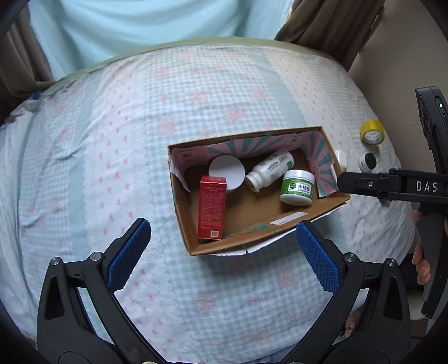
[INFO] more distant of the white-lidded jar at (297,183) / the red carton: The white-lidded jar
[INFO] depth reading for the cardboard box at (254,217): 33.4 cm
[INFO] width of the red carton in scene: 3.9 cm
[INFO] the red carton at (212,187) distance from the cardboard box at (254,217): 12.7 cm
